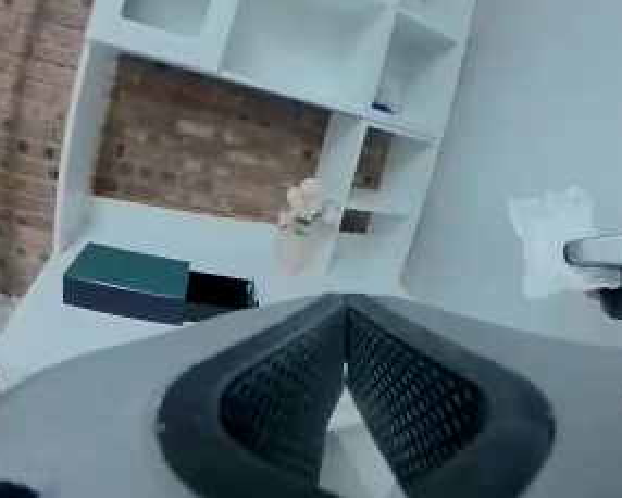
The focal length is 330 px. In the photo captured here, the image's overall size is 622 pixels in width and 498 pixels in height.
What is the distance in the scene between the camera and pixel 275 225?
1148 mm

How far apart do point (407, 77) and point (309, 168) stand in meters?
0.493

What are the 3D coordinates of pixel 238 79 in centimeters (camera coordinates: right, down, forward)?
(-17.6, -37.8, 67.7)

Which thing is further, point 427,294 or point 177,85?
point 427,294

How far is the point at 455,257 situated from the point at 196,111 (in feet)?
3.687

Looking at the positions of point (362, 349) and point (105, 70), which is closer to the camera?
point (362, 349)

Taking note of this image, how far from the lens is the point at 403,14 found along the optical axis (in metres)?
0.719

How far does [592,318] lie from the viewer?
841mm

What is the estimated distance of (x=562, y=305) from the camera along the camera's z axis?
3.047ft

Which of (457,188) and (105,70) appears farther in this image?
(457,188)

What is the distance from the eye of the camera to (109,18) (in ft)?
1.677

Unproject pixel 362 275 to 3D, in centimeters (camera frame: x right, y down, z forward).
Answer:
(16.7, 8.9, 111.2)

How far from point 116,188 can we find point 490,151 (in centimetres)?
134.5

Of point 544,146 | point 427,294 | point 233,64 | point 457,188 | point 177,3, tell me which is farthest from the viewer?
point 427,294

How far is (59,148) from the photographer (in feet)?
2.827

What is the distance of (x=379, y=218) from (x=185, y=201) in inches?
26.90

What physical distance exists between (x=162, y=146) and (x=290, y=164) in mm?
435

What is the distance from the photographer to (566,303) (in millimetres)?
917

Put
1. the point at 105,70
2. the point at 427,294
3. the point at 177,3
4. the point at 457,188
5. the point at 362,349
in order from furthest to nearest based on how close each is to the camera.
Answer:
the point at 427,294
the point at 457,188
the point at 105,70
the point at 177,3
the point at 362,349

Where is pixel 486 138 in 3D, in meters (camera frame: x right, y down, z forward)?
(0.699, -0.407, 1.147)

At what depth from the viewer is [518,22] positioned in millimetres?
931

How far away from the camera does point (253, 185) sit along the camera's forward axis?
112.4cm

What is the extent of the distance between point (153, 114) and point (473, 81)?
1258 mm
